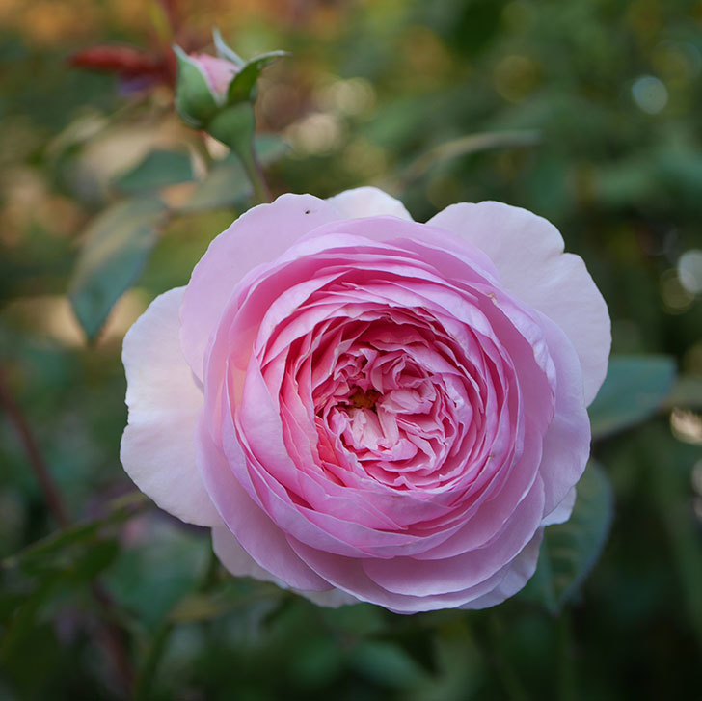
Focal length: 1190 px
Relative to the camera, the green sepal seen at (193, 93) sits at a depth of 26.7 centimetres.
Relative to the camera, the out-of-focus leaf seen at (574, 543) sits at a depth of 26.9 centimetres.
Relative to the camera, the outer rose petal seen at (164, 415) sits at a depth of 23.4 centimetres.
In reality, the green sepal seen at (193, 93) is 0.8 centimetres wide.
